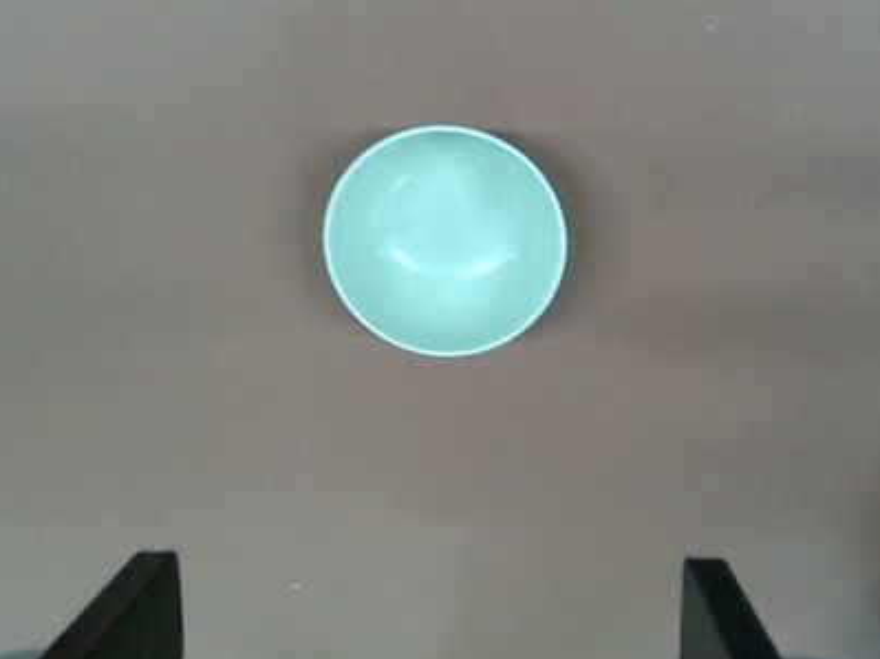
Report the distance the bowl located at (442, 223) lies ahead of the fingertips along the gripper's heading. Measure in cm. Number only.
36
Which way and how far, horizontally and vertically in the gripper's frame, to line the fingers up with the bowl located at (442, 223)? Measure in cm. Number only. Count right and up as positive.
-2, 4
